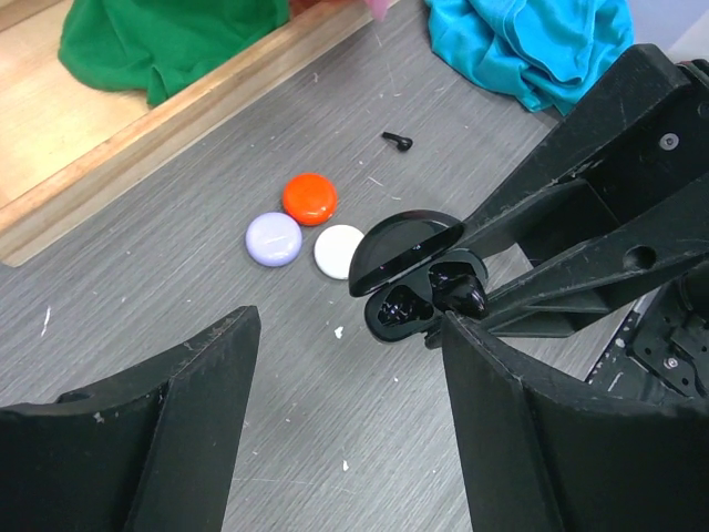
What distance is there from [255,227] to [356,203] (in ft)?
0.329

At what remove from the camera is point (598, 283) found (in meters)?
0.151

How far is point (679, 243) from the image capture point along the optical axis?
139 mm

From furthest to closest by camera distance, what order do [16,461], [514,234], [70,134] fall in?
1. [70,134]
2. [514,234]
3. [16,461]

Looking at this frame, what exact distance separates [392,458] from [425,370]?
0.250 feet

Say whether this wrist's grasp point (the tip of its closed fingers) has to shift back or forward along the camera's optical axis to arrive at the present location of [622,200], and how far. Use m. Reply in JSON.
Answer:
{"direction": "forward", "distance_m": 0.021}

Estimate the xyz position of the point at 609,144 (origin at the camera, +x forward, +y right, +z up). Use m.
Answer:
(0.154, 0.092, 0.044)

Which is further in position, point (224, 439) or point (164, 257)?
point (164, 257)

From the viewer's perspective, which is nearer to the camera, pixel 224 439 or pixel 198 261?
pixel 224 439

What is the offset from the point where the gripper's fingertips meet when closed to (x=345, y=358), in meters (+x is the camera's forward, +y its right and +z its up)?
(0.220, -0.006, -0.060)

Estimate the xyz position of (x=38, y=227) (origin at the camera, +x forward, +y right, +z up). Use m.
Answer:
(0.347, -0.256, 0.032)

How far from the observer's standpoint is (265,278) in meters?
0.384

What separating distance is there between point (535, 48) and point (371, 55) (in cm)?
17.1

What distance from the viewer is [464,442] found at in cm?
11.8

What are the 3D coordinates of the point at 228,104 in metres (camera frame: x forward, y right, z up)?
(0.415, -0.121, 0.156)

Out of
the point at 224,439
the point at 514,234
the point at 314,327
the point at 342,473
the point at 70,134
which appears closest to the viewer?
the point at 224,439

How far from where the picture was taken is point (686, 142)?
14.7 centimetres

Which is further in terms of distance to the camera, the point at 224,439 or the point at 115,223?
the point at 115,223

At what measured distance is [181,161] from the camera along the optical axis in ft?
1.348

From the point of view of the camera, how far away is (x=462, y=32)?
1.526 ft

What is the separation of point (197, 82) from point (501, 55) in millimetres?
303

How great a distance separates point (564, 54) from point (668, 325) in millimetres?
289

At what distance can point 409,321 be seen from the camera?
0.155 meters

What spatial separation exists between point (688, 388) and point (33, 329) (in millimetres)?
565

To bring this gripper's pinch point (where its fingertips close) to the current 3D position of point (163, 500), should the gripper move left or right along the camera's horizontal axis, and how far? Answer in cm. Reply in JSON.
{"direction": "left", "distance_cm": 3.2}

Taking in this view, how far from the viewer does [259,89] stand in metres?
0.433

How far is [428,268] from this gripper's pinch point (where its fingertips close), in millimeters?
33
